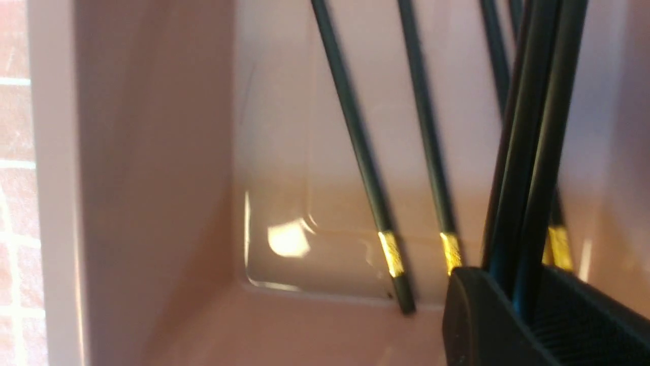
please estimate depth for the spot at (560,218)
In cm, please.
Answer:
20.5 centimeters
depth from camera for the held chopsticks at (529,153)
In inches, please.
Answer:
4.1 inches
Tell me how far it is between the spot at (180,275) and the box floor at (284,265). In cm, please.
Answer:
5.6 centimeters
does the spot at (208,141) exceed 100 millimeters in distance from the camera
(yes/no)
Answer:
Yes
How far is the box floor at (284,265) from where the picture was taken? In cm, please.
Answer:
22.6 centimeters
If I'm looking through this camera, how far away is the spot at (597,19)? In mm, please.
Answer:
198 millimeters
